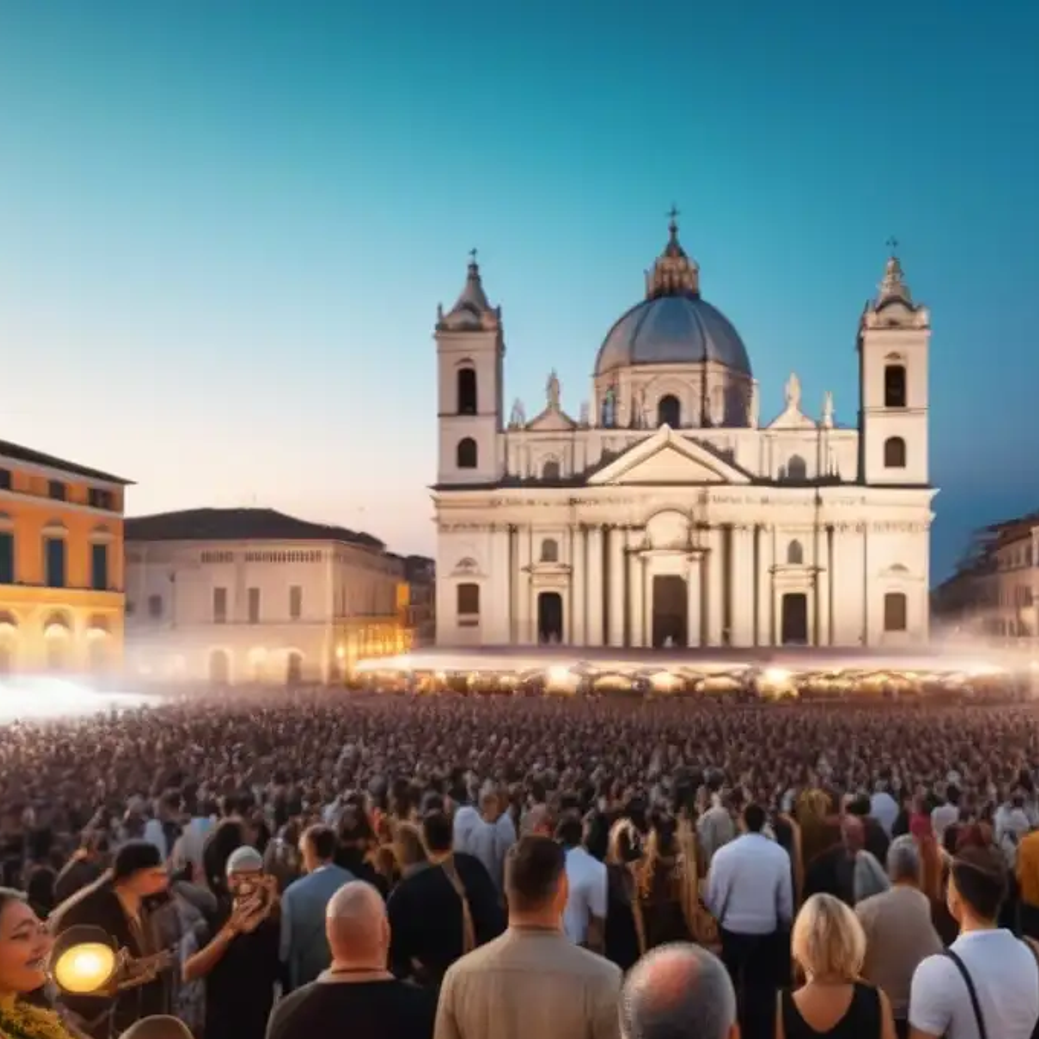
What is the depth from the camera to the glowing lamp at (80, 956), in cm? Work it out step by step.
Edge pixels: (48, 960), (121, 960)
Real size across the view ~ 23.8 cm
Size in the image = 121 - 48 = 73 px
Focal length ~ 1150 px
Depth = focal length * real size / size in the image = 1150 * 23.8 / 73 = 374.9 cm
